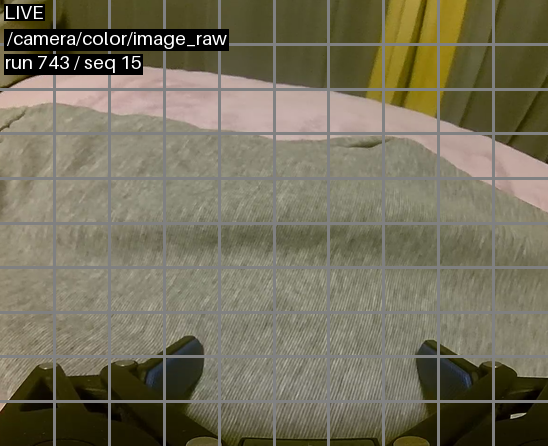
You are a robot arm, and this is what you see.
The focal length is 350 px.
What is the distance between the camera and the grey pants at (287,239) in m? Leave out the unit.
0.181
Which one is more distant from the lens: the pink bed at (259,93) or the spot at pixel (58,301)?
pink bed at (259,93)
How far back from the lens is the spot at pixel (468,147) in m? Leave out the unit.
0.353
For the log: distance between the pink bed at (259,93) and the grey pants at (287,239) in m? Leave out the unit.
0.291
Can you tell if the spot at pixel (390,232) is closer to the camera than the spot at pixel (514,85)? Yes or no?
yes
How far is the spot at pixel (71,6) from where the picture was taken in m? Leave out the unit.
1.105
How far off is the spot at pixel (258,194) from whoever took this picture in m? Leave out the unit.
0.192
